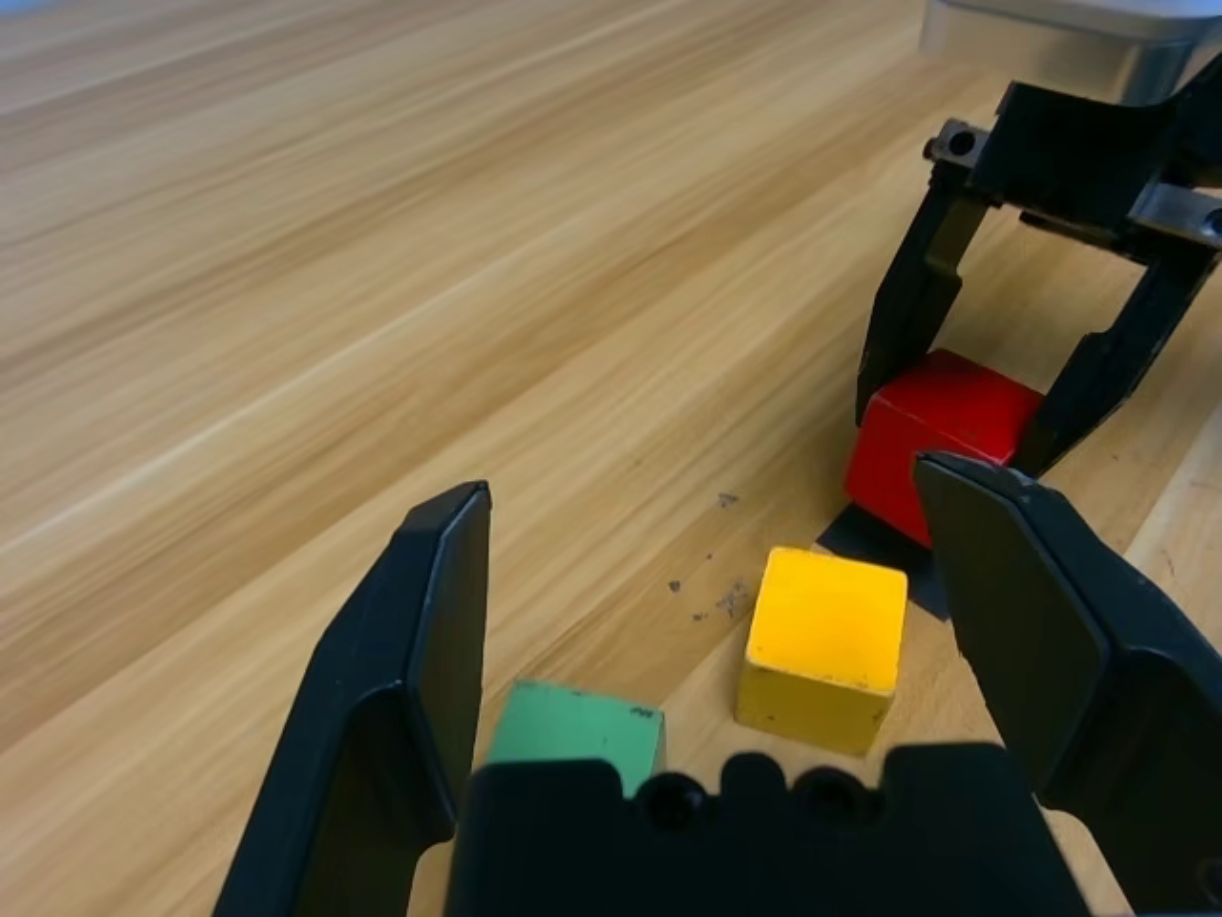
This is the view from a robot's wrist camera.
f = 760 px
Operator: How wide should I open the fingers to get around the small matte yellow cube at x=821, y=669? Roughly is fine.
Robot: roughly 3 centimeters
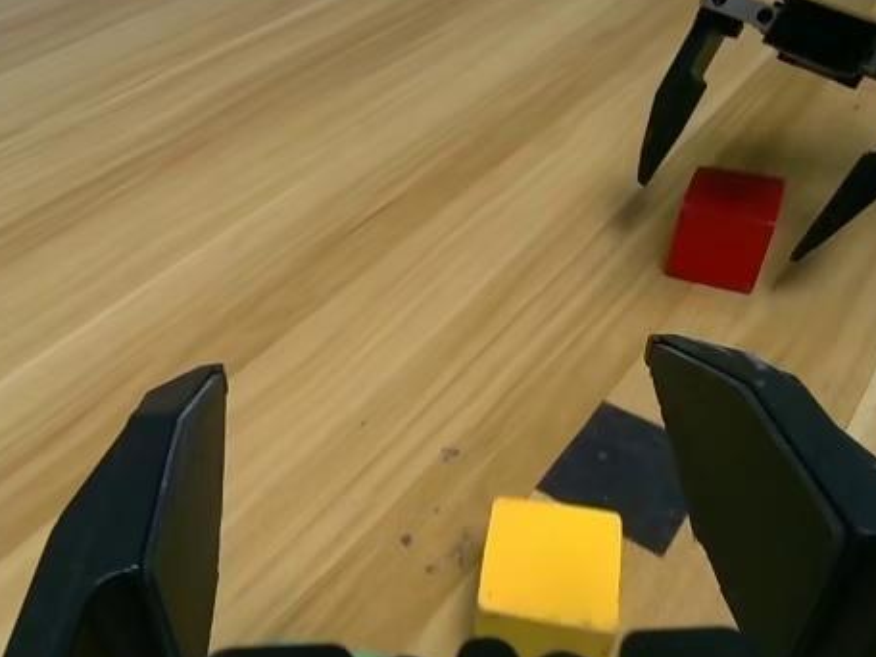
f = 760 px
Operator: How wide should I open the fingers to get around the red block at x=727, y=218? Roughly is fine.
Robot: roughly 4 centimeters
